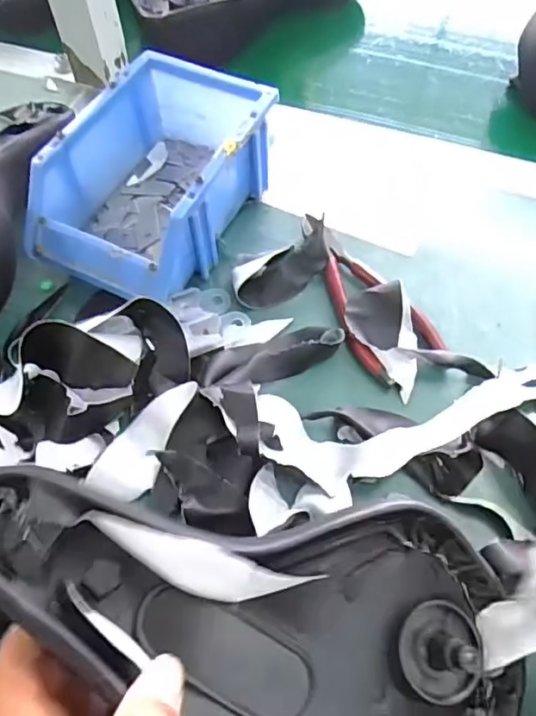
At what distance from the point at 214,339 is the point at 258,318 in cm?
4.1

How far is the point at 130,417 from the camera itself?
1.192ft

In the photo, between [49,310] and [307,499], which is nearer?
[307,499]

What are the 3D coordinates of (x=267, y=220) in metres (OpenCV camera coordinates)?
(0.000, -0.110, 0.456)

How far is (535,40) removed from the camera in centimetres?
50.9

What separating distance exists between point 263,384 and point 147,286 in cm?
10.0

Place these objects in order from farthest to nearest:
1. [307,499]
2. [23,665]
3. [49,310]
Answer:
[49,310]
[307,499]
[23,665]

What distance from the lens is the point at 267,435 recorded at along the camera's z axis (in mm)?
327

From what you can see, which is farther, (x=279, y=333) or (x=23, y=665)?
(x=279, y=333)

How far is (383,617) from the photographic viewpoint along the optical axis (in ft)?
0.813

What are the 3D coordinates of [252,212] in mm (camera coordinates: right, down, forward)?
(-12, -117, 458)

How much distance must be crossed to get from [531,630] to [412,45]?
553 mm

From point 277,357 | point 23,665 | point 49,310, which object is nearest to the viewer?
point 23,665

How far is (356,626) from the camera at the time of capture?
24.4 centimetres

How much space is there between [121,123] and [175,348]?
0.199 metres

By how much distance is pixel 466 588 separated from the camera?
0.840 feet

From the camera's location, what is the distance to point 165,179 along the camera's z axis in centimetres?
46.9

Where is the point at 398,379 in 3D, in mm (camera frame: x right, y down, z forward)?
(85, 14, 372)

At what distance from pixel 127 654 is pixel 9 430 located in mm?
191

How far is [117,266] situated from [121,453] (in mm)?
127

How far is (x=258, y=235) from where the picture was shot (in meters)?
0.449

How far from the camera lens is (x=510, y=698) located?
0.837 feet

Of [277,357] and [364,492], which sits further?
[277,357]
